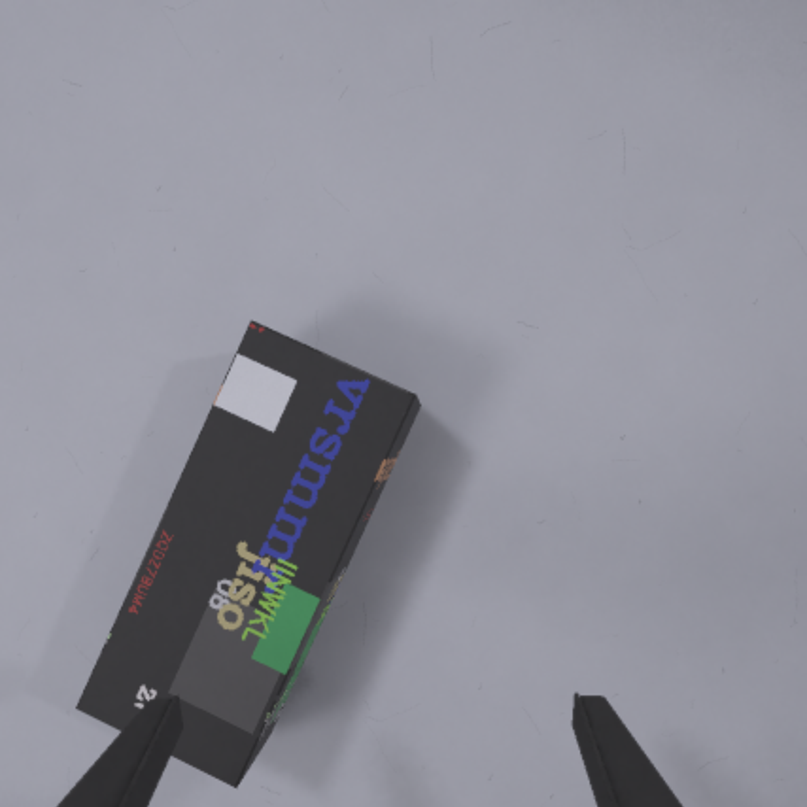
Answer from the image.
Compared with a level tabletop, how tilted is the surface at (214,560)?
0 degrees
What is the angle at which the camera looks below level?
84 degrees
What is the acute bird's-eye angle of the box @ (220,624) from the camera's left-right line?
65 degrees
